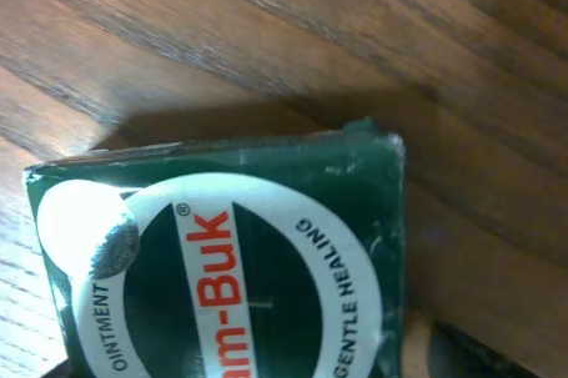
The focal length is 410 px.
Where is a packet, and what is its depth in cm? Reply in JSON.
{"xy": [221, 241], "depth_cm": 6.5}
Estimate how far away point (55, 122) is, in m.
0.088
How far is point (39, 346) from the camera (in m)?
0.106
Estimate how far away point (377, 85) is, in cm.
8.2
